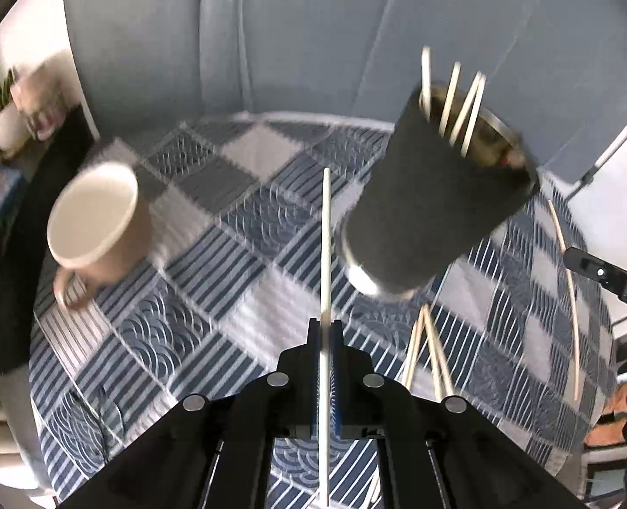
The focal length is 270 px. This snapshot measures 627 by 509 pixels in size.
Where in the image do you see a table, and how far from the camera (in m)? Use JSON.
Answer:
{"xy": [254, 222], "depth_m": 0.260}

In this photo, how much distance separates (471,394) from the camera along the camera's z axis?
8.42 inches

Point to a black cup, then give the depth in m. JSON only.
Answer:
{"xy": [437, 196], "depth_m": 0.142}

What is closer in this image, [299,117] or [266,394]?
[266,394]

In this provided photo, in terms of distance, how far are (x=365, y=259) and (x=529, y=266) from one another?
0.30 m

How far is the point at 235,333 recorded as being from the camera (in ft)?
0.68

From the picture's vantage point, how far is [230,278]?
0.23 m

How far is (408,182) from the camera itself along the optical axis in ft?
0.50

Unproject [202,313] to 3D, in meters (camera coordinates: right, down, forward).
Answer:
(-0.095, 0.050, 0.210)

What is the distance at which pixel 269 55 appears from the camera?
0.25 m

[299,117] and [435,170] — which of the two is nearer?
[435,170]

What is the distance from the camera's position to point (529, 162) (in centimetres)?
14.3

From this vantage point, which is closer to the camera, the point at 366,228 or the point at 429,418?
the point at 429,418

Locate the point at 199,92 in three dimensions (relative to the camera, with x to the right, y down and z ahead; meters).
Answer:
(-0.150, -0.211, 0.279)

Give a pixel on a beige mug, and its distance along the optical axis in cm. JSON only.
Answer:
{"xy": [102, 222], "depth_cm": 17.2}

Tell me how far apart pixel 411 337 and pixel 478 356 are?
93 mm

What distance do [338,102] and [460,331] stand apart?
0.33 meters

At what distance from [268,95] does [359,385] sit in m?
0.35

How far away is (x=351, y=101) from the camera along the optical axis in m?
0.33

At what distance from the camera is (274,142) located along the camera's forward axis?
0.32m
